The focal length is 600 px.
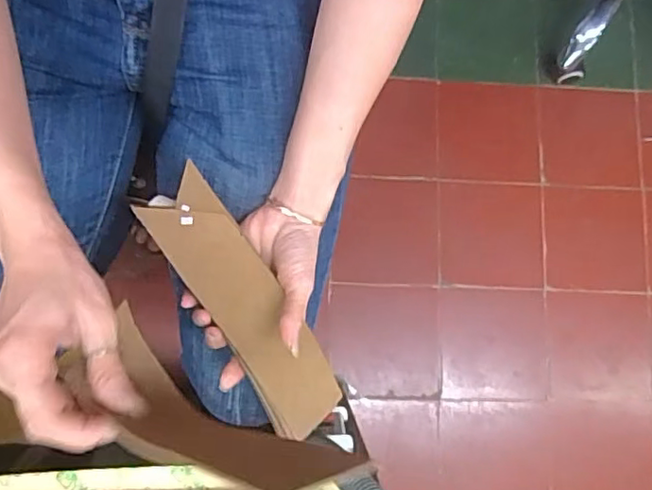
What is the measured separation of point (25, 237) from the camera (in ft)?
1.131

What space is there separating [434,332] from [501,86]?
48.9 centimetres

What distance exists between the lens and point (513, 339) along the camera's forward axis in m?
1.085

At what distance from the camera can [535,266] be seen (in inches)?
43.43

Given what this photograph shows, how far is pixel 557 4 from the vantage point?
3.757ft

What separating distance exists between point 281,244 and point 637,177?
916mm

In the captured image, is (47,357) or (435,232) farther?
(435,232)

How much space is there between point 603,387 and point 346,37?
0.908 meters

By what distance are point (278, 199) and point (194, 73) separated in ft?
0.385

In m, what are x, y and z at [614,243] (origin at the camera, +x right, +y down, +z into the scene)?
(0.538, -0.003, 1.117)

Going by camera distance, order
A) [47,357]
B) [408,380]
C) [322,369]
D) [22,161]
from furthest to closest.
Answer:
[408,380] → [322,369] → [22,161] → [47,357]

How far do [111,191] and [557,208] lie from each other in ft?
2.825

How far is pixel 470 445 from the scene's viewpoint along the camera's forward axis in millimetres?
1054

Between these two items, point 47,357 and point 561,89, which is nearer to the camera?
point 47,357

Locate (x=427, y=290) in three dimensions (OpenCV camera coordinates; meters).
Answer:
(0.184, 0.083, 1.083)

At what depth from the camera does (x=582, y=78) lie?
1158 millimetres

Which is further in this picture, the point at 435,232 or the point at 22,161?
the point at 435,232

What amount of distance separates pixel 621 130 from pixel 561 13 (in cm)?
24.9

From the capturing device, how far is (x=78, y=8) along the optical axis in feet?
1.522

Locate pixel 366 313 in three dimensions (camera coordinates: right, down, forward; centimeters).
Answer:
(7.2, 12.3, 108.0)

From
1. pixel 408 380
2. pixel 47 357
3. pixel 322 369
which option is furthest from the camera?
pixel 408 380

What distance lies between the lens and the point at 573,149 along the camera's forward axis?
3.761 feet

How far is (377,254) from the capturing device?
1.103 meters
